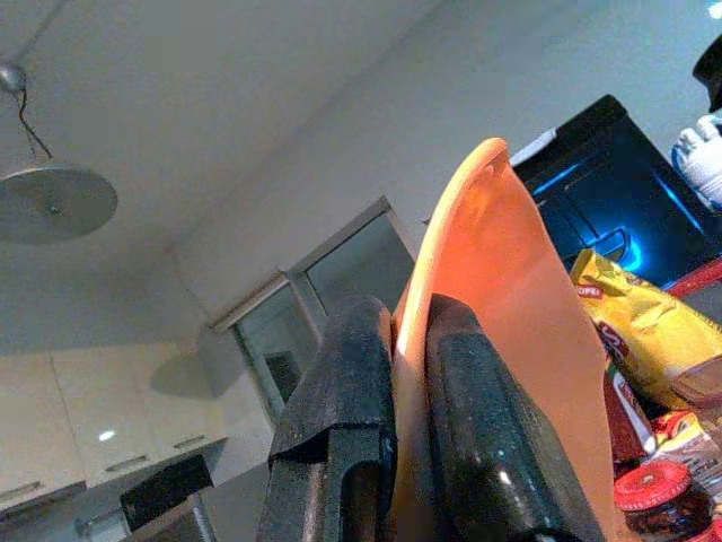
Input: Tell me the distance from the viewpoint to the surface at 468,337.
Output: 72 mm
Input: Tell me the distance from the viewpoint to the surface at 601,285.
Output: 454 mm
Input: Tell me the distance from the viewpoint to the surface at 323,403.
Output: 62 mm
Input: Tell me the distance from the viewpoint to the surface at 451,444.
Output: 59 mm
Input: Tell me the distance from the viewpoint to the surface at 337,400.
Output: 61 mm
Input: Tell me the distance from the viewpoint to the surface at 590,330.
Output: 196 mm
